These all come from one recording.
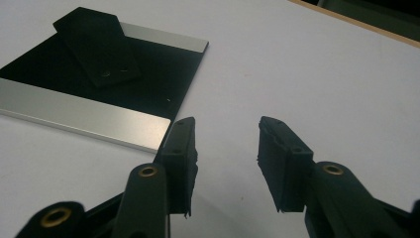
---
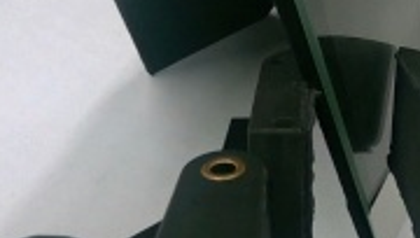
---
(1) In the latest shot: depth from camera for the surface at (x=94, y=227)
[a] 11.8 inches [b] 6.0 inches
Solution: b
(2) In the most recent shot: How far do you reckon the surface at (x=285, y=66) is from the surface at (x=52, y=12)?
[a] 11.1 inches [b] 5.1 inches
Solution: b
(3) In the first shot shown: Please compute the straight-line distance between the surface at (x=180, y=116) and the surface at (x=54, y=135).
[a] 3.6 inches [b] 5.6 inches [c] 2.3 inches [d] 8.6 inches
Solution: a
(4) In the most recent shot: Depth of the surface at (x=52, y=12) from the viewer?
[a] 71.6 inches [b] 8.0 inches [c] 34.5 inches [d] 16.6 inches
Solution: b
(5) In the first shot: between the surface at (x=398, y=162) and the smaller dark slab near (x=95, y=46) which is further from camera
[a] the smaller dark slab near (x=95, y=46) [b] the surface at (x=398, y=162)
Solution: a
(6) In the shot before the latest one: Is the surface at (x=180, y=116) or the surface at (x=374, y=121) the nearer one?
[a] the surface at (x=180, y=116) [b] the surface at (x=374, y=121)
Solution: a
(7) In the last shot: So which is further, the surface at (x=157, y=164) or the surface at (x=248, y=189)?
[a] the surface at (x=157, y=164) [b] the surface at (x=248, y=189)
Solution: a
